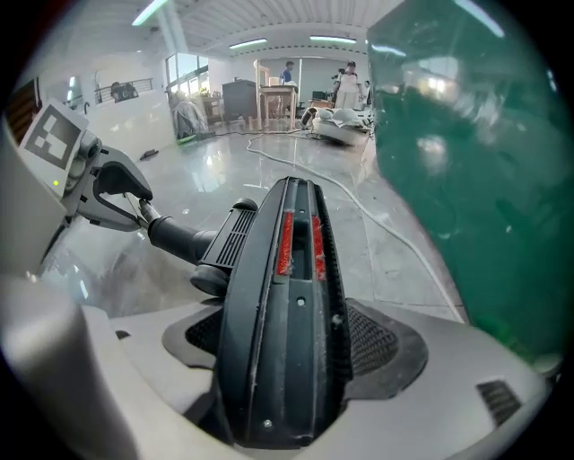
- Please compute the straight-line distance between the spot at 246,164 and the nozzle located at 288,305. [centimeters]
- 46.5 cm
- Give the 3D distance separating the spot at 313,296 and the spot at 282,314. [centimeters]
- 2.4 cm
- The spot at 403,192 from the spot at 292,314, distance in centimeters?
- 42.8 cm
- Where along the depth axis is the nozzle located at 288,305, counting from the camera in centimeters?
- 7.8 cm
- Range to the spot at 292,314 in centimeters?
- 7.5 cm
- How far back from the lens is the spot at 403,192 in centimeters?
- 30.7 cm
